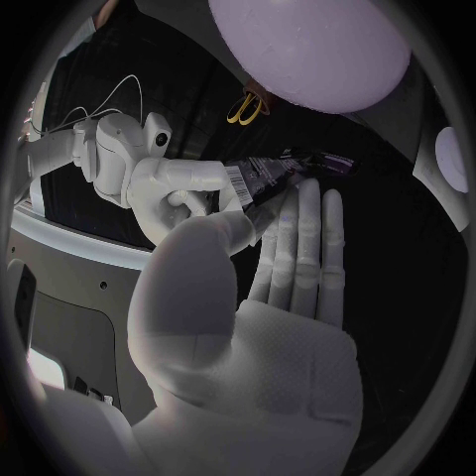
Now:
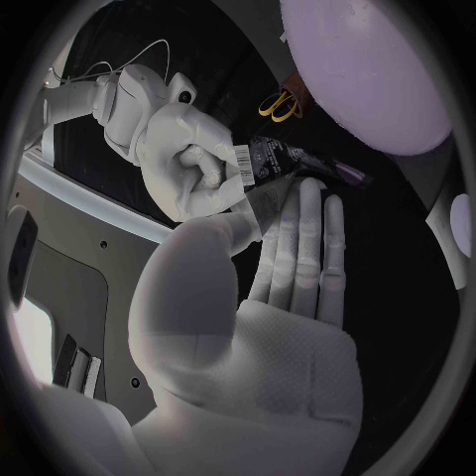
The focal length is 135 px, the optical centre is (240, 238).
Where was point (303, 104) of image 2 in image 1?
[268, 101]
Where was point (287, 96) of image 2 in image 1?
[251, 97]
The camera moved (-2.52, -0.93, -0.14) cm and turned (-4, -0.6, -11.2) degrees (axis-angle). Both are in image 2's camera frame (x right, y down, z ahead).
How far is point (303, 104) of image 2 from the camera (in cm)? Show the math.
Match in image 1: (268, 101)
Lens distortion: too large to triangulate
Estimated depth ≈ 22.1 cm
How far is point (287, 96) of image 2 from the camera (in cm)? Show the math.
Match in image 1: (251, 97)
Lens distortion: too large to triangulate
Estimated depth ≈ 24.0 cm
